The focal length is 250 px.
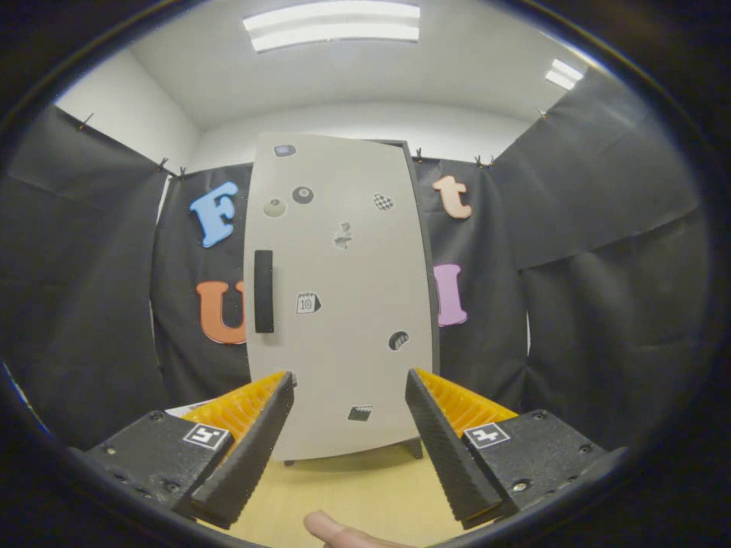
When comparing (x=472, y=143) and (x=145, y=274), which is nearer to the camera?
(x=145, y=274)

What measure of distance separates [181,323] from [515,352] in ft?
5.22

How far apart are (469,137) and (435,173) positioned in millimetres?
977

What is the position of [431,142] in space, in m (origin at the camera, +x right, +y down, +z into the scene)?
(0.534, -1.157, 1.584)

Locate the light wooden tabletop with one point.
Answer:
(352, 487)

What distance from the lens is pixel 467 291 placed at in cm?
106.2

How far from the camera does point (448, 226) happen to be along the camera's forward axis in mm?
1110

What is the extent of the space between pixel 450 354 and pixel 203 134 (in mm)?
2854

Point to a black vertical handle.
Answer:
[263,291]

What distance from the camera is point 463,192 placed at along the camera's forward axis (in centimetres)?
114.6

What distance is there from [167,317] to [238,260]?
0.48 metres

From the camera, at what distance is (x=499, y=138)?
5.279 feet

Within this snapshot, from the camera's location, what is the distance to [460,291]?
3.465 ft

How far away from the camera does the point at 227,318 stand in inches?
35.40

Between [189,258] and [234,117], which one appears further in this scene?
[234,117]

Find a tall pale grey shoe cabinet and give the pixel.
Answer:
[340,304]

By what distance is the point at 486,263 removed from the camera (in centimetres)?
109.1

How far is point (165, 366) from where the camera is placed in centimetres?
78.0

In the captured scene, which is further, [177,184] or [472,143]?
[472,143]

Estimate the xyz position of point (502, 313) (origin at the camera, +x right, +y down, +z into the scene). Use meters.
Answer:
(0.664, 0.212, 1.037)
